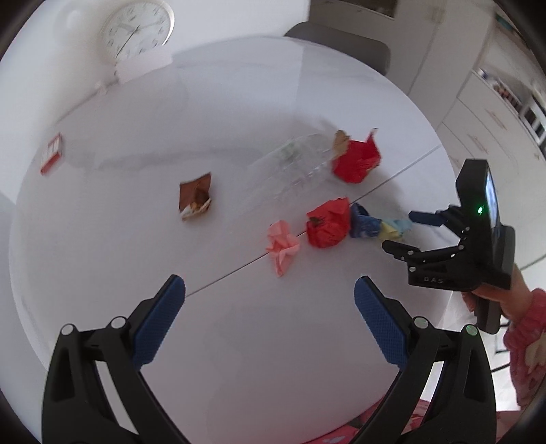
Looking at this photo, would you say the surface at (418, 342) is nearer to the camera than the crumpled pink paper wad located at (281, 246)?
Yes.

Looking at this photo, would you say the surface at (235, 318) is nearer to the camera than the brown torn snack wrapper located at (195, 198)?
Yes.

Looking at this photo, would you say the surface at (431, 116) is nearer to the camera than the surface at (177, 331)?
No.

Looking at this photo, would you say the surface at (303, 187) is nearer to the camera than the round white tabletop located at (238, 358)?
No.

